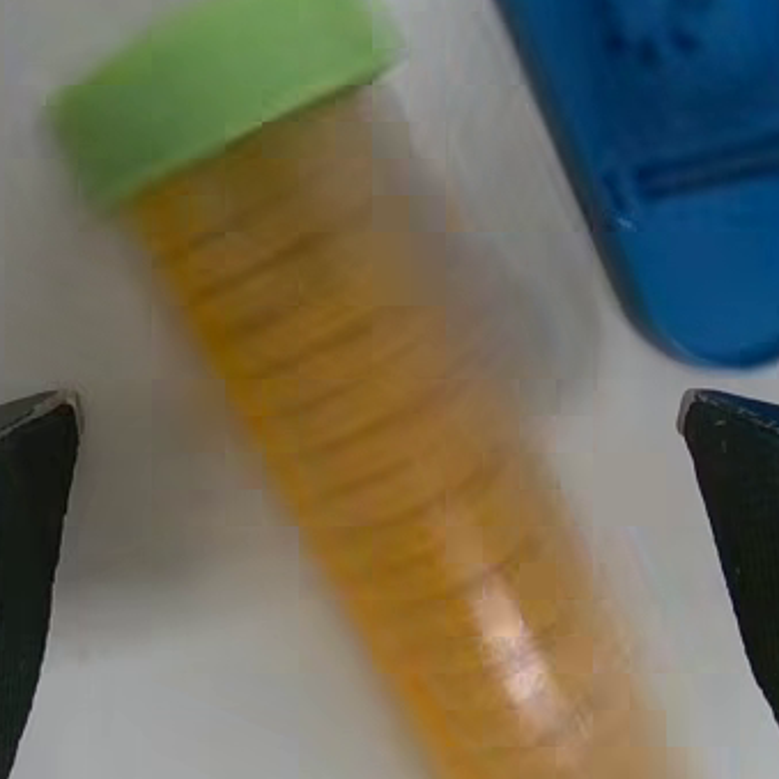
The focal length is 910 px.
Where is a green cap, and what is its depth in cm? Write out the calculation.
Pixel: (295, 33)
Opposite edges: (189, 7), (249, 131)
Size in the image = √((249 - 189)² + (131 - 7)²) = 138 px
Real size ≈ 1.4 cm
Depth = focal length · real size / size in the image = 910 · 1.4 / 138 = 9.2 cm
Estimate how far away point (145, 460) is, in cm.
10.3
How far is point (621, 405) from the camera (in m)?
0.118
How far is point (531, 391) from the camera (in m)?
0.114
